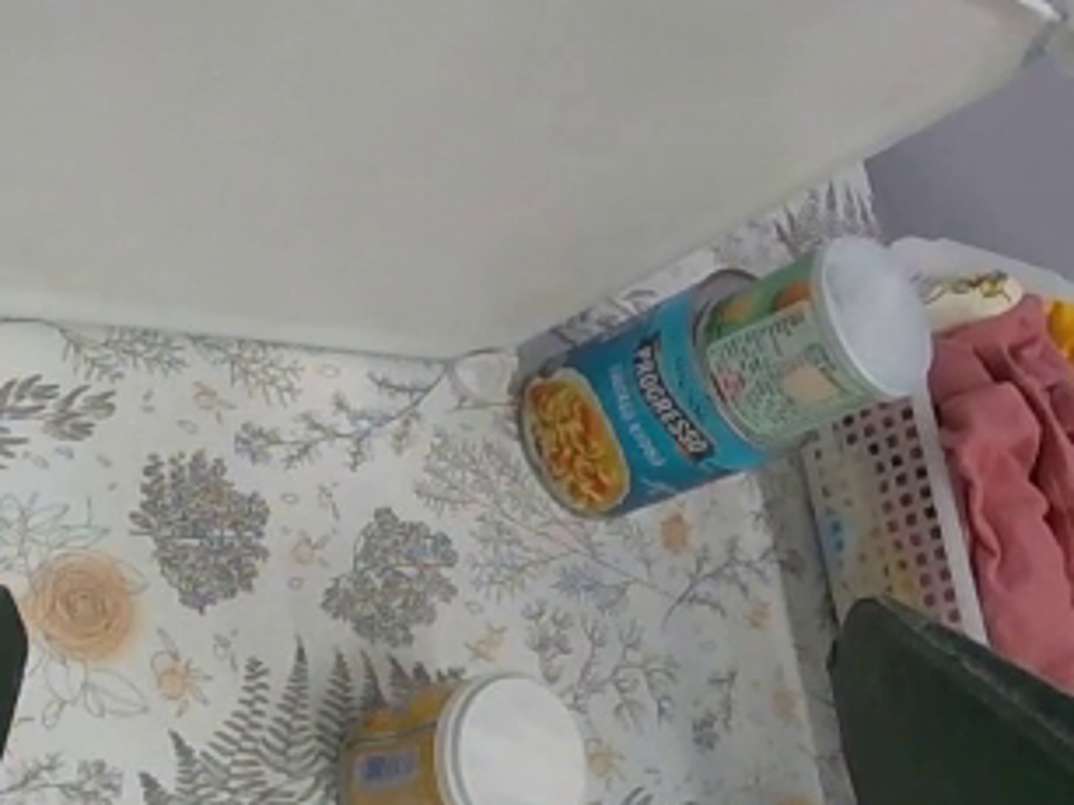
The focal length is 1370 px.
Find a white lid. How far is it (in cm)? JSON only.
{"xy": [512, 750], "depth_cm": 48.7}
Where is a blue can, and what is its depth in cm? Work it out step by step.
Pixel: (627, 428)
Edge pixels: (623, 323), (681, 488)
Apparent span = √((681 - 623)² + (488 - 323)²) = 175 px
Physical span ≈ 7.7 cm
Depth = focal length × physical span / apparent span = 1370 × 7.7 / 175 = 60.3 cm
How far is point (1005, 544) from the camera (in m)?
0.656
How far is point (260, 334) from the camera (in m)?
0.557
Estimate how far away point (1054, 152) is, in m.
0.893
